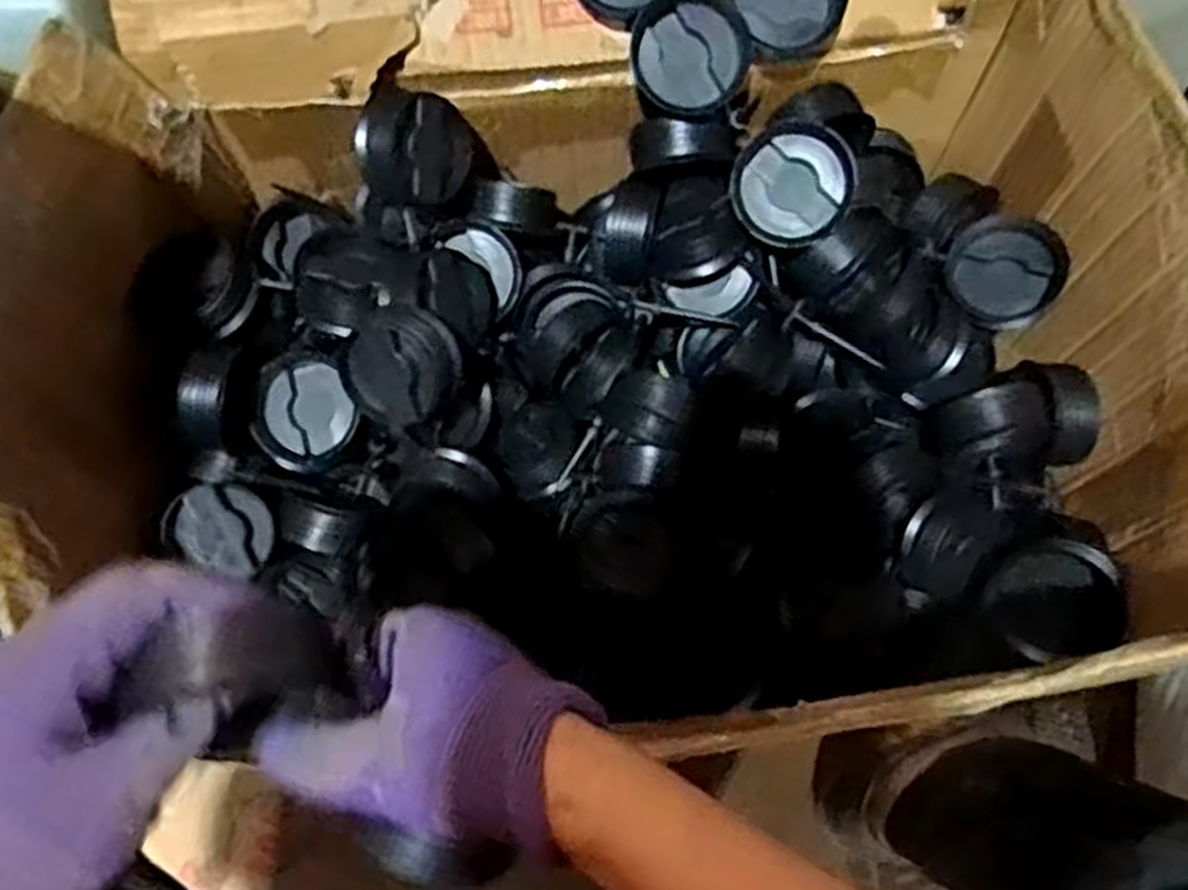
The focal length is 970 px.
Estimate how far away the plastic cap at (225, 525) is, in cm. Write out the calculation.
Edge pixels: (161, 531), (275, 531)
Actual span ≈ 7.5 cm
Span in pixels = 275 − 161 = 114 px
Depth = focal length × actual span / span in pixels = 970 × 7.5 / 114 = 63.8 cm
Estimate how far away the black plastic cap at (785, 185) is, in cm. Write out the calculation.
Edge pixels: (729, 186), (856, 185)
Actual span ≈ 8.2 cm
Span in pixels = √((856 − 729)² + (186 − 185)²) = 127 px
Depth = focal length × actual span / span in pixels = 970 × 8.2 / 127 = 62.6 cm
